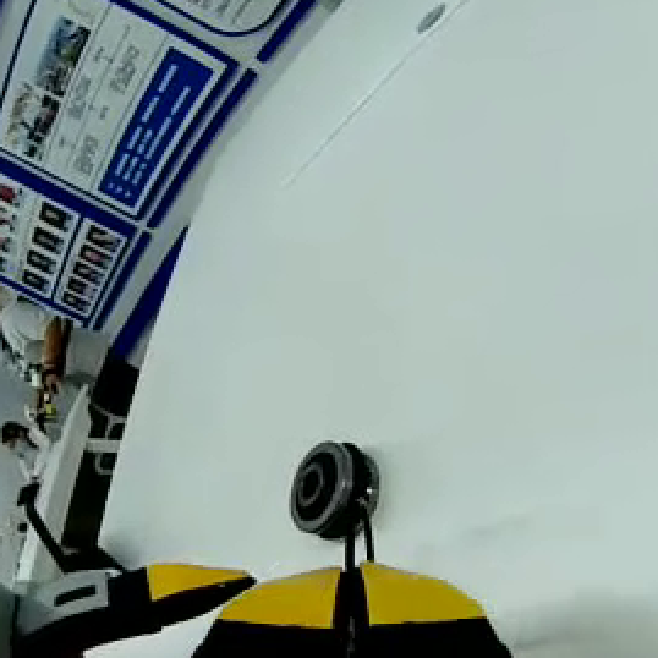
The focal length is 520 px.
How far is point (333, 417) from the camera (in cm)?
26.8
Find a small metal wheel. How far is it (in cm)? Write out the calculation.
Position in the image: (336, 475)
Edges: (333, 443), (333, 539)
Apparent span = 539 - 443 = 96 px
Real span: about 4.1 cm
Depth = focal length * real span / apparent span = 520 * 4.1 / 96 = 22.2 cm
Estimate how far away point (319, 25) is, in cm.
197.4
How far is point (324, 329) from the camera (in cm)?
32.2
